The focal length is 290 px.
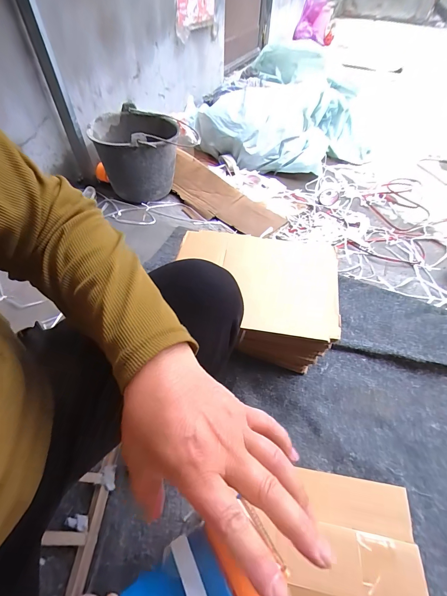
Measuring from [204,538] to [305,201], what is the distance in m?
1.316

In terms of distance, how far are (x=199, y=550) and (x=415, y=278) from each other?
3.623 ft

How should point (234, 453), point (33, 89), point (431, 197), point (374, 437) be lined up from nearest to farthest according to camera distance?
1. point (234, 453)
2. point (374, 437)
3. point (33, 89)
4. point (431, 197)

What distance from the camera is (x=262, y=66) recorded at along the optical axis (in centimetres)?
173.1

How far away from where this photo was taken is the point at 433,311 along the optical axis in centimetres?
88.5

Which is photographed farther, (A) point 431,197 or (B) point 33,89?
(A) point 431,197

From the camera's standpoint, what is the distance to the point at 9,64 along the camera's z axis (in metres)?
1.023

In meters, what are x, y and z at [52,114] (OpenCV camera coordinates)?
(-0.668, -0.717, 1.144)

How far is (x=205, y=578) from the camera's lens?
0.203m

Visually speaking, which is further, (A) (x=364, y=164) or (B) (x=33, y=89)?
(A) (x=364, y=164)

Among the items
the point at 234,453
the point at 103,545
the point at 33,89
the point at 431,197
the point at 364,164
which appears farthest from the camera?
the point at 364,164

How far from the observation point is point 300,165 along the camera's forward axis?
135.8cm

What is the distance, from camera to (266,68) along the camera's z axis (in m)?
1.760

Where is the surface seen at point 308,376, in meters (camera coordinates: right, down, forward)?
(0.220, 0.203, 0.755)

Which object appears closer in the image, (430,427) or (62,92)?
(430,427)

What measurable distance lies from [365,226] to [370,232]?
1.53 inches

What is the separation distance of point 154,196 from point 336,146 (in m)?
1.147

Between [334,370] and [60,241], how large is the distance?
72.4cm

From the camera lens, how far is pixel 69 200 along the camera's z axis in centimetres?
29.1

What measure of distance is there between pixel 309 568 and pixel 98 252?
420mm

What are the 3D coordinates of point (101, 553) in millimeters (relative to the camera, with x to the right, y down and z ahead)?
(-229, 482, 551)

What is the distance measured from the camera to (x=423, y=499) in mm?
601

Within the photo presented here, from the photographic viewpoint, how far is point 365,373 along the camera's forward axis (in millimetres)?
782
